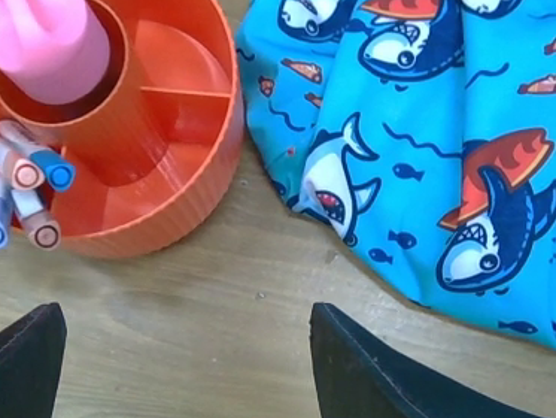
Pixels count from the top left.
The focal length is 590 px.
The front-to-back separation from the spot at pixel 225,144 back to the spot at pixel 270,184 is 82 millimetres.
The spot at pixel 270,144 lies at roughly 331 millimetres from the camera.
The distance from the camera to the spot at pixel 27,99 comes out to 242 millimetres.
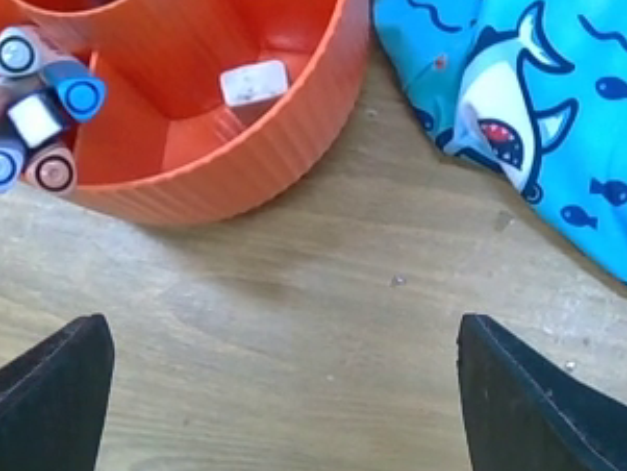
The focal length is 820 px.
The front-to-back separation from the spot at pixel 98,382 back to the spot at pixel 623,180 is 146 millimetres.
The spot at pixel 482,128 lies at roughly 289 millimetres from the camera.
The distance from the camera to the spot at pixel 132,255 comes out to 335 millimetres.
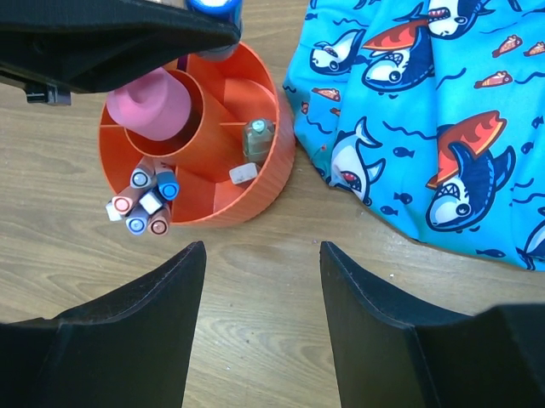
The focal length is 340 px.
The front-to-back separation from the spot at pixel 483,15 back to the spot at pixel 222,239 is 80 millimetres.
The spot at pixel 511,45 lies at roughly 228 millimetres from the camera.
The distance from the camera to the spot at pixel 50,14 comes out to 113 millimetres.
